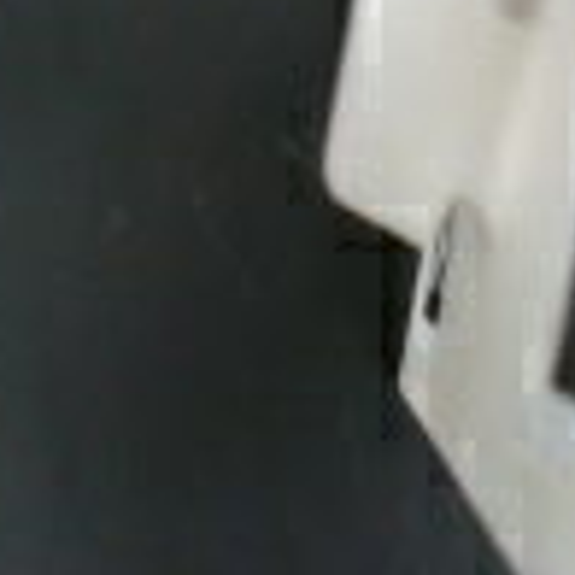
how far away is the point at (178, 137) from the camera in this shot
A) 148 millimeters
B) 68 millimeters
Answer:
A)
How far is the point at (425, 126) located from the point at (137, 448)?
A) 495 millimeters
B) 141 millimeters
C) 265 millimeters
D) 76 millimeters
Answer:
D)
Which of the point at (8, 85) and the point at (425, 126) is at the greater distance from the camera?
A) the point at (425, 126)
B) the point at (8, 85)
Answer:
B)
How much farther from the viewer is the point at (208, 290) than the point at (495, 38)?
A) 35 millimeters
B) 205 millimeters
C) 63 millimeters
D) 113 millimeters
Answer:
C)
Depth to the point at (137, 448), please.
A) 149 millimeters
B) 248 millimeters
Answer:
A)
